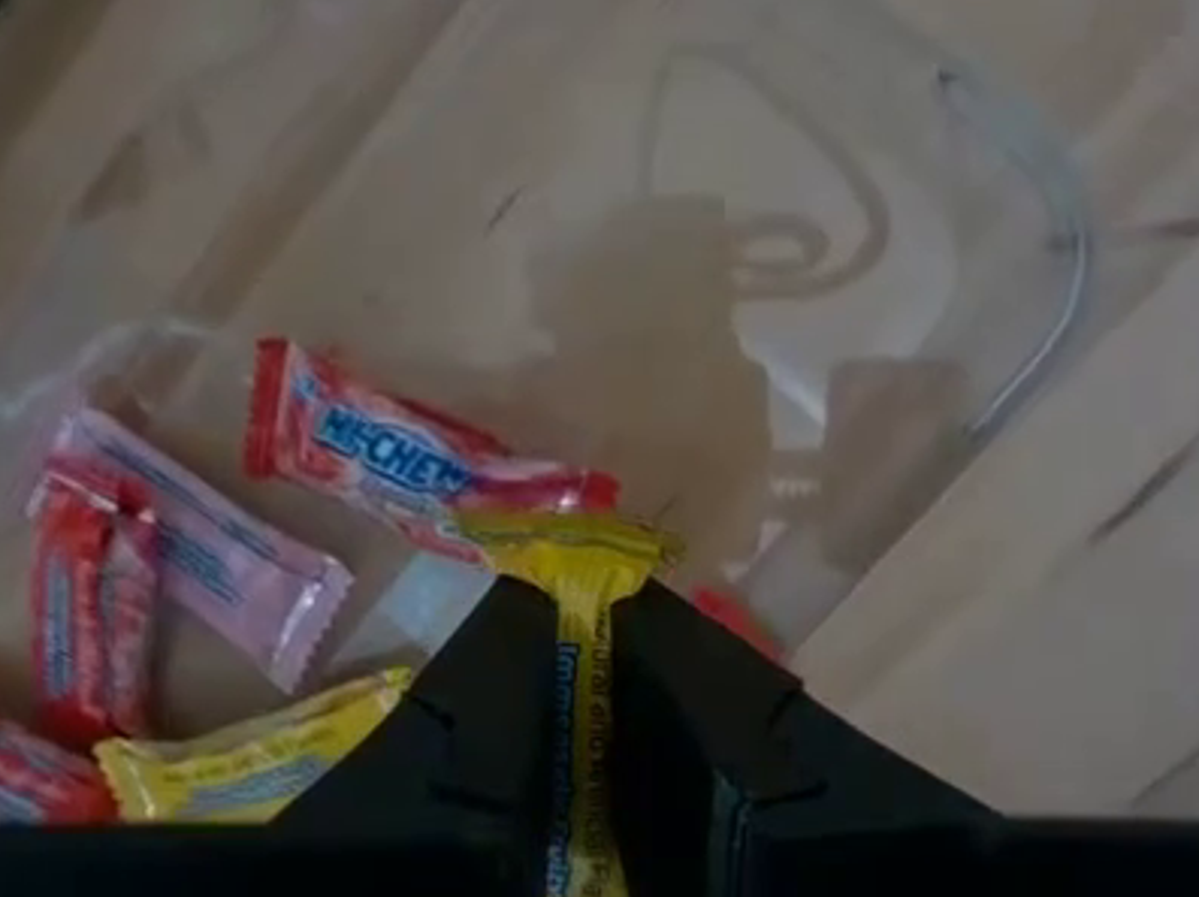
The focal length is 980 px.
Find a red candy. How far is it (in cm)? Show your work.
Pixel: (342, 436)
Endpoints: (393, 524), (440, 413)
Span in the image = √((440 - 393)² + (524 - 413)²) = 121 px
True span ≈ 2.0 cm
Depth = focal length · true span / span in the image = 980 · 2.0 / 121 = 16.2 cm
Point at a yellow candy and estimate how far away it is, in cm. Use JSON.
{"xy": [228, 777], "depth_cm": 16.8}
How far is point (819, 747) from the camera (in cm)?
6.6
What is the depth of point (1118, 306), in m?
0.150
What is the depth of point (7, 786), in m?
0.175
